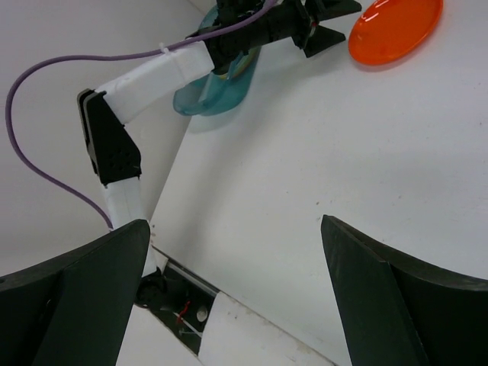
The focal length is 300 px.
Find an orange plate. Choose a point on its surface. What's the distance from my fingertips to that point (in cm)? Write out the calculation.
Where the fingertips would meet: at (234, 224), depth ≈ 14.9 cm
Orange plate: at (392, 27), depth ≈ 50.7 cm
Forward = object depth − fingertip depth = 50.7 − 14.9 = 35.8 cm
Right of the fingertips ≈ 25.5 cm
Down from the fingertips ≈ -28.8 cm
Distance = √(forward² + right² + down²) = √(35.8² + 25.5² + (-28.8)²) = 52.5 cm
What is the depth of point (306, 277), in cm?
46.3
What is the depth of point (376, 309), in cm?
8.7
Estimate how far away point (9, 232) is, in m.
0.68
